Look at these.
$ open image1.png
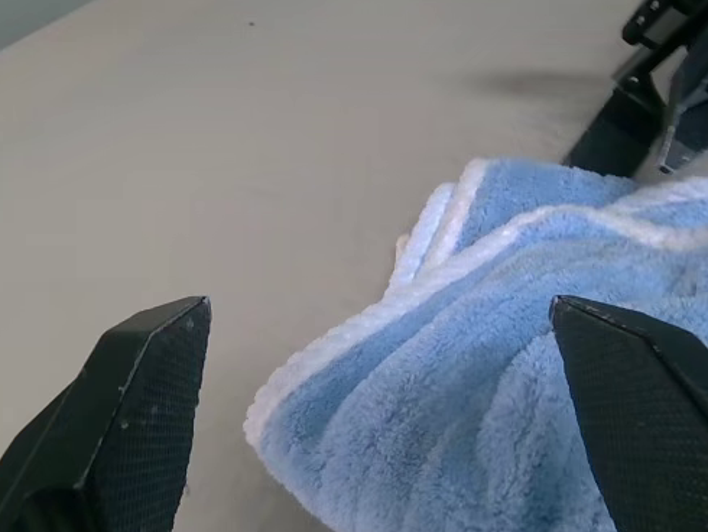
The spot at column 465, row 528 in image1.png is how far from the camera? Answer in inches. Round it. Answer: 4
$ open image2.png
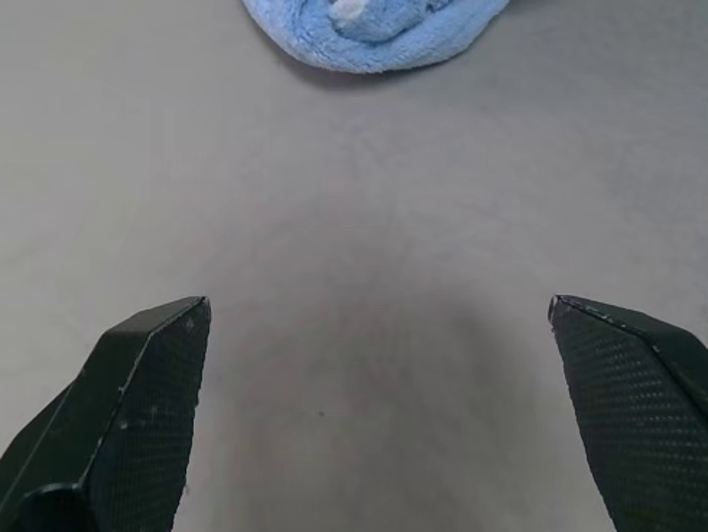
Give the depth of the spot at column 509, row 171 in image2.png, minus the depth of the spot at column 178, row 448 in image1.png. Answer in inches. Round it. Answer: 5
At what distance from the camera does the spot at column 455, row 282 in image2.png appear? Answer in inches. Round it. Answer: 7
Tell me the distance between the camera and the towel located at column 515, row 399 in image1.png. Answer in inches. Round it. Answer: 5
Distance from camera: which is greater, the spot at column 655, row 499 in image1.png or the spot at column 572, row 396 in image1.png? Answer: spot at column 572, row 396 in image1.png
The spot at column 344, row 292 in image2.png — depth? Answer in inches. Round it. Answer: 7
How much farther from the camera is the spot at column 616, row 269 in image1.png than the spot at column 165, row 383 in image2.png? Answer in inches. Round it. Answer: 3
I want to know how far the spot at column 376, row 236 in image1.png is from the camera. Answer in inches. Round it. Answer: 10
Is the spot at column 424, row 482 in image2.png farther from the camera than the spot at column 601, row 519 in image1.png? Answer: yes
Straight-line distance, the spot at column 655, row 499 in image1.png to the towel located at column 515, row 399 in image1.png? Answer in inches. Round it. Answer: 2
